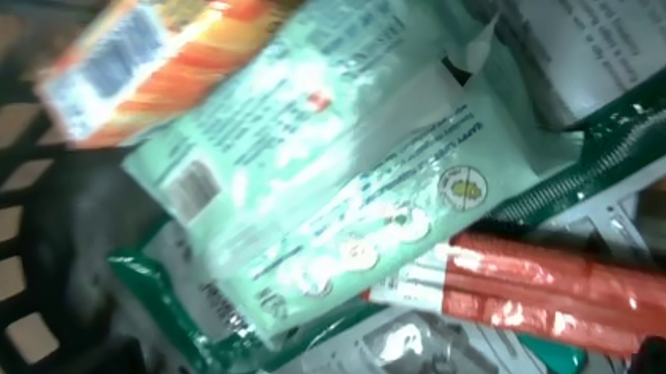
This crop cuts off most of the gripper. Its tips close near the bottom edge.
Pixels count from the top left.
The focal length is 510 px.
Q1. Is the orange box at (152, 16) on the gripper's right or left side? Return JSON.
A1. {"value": "left"}

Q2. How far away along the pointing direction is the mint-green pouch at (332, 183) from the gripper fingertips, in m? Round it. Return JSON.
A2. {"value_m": 0.06}

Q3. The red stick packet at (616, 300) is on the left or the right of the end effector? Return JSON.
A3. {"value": "right"}

